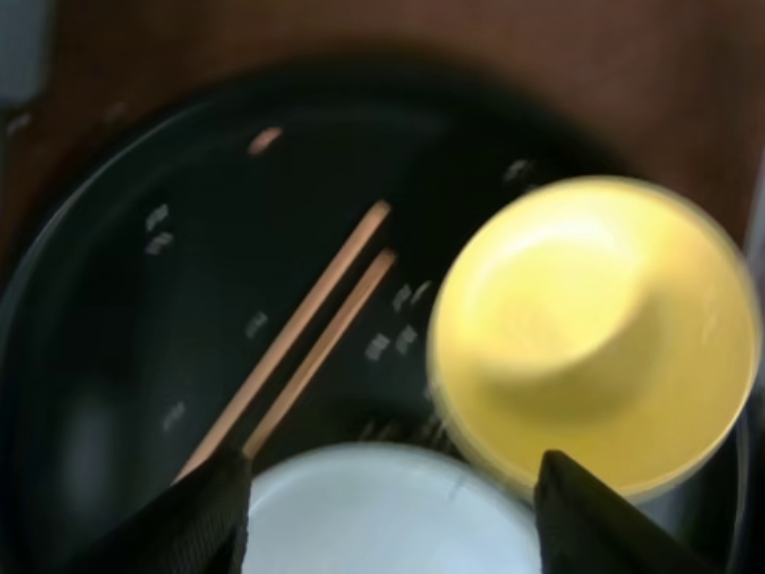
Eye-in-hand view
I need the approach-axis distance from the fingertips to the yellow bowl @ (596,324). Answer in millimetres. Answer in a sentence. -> Along the gripper's pointing direction, the yellow bowl @ (596,324) lies ahead of the fingertips by 127 mm.
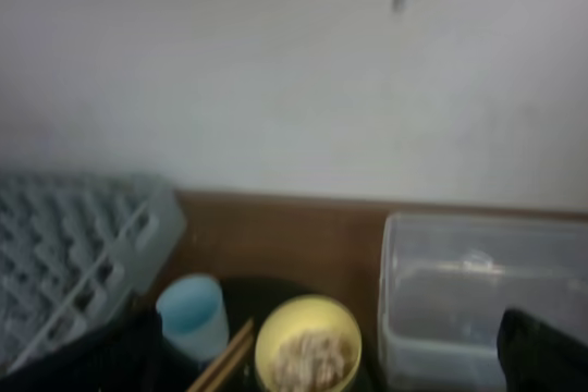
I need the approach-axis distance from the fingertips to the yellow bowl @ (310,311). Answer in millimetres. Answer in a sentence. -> Along the gripper's pointing direction, the yellow bowl @ (310,311) lies ahead of the fingertips by 270 mm.
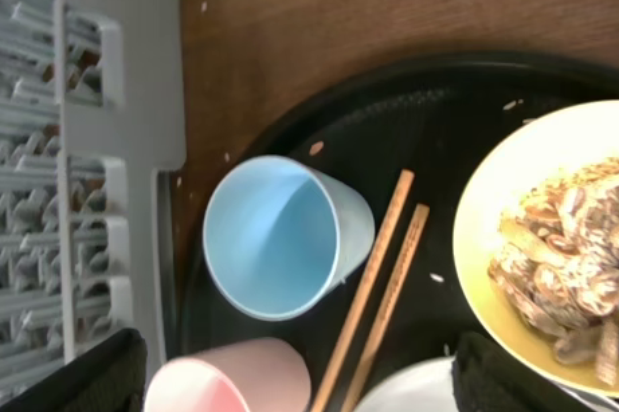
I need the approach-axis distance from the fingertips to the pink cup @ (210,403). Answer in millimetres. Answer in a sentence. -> Along the gripper's pointing direction, the pink cup @ (210,403) lies ahead of the fingertips by 118 mm.
